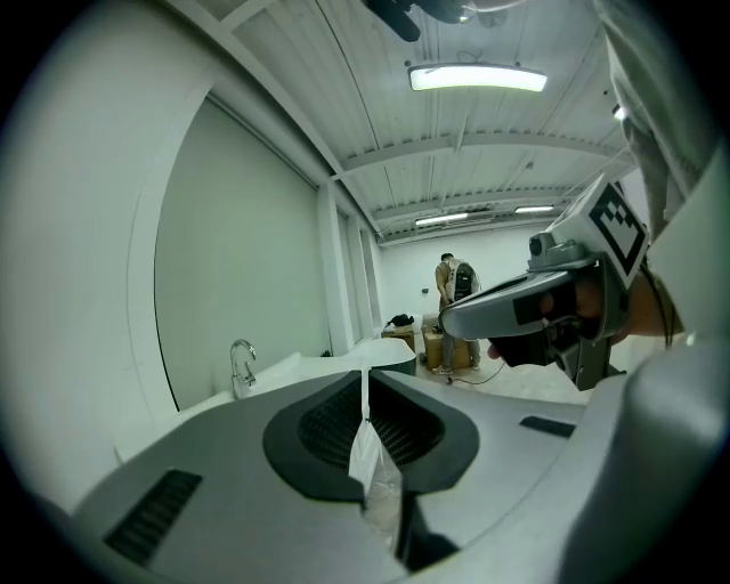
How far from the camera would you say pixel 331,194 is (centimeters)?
197 centimeters
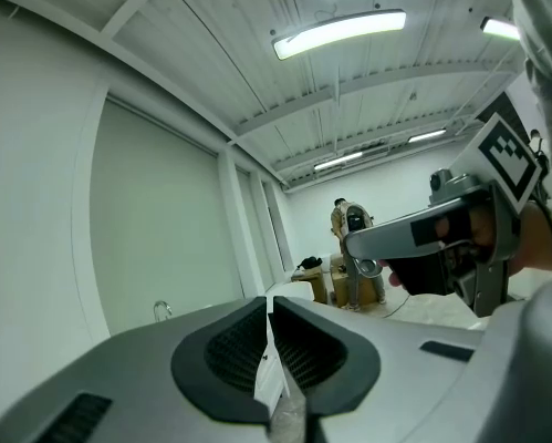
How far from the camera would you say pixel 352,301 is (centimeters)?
201 centimeters
